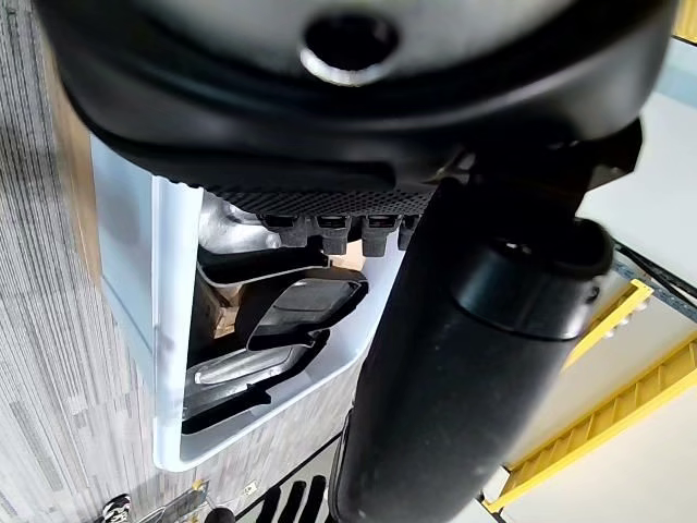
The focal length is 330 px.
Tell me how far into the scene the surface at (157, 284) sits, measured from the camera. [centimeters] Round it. 25 cm
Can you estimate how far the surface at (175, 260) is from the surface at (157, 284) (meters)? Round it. 0.04 m
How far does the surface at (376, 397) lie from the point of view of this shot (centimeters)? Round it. 6 cm
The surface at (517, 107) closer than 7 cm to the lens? yep
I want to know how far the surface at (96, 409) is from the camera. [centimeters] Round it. 89 cm
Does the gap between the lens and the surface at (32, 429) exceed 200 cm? nope
